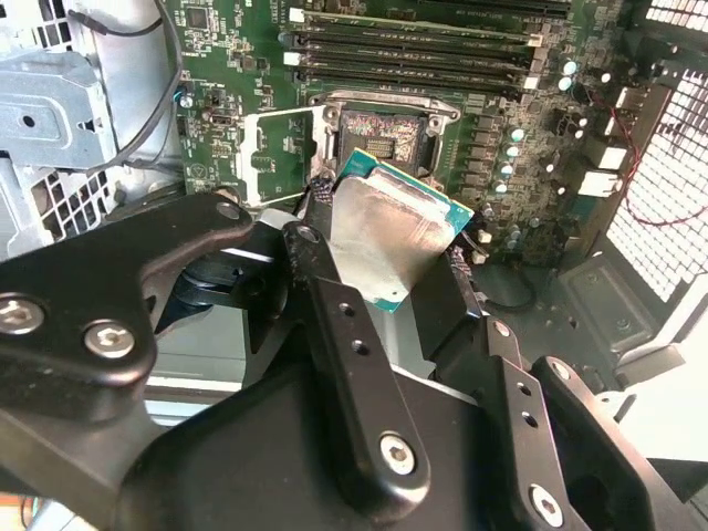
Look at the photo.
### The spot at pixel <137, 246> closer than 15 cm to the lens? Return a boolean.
true

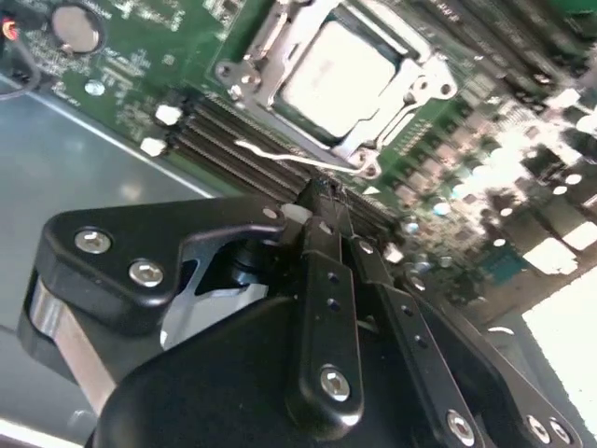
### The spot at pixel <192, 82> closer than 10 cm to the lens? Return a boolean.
false

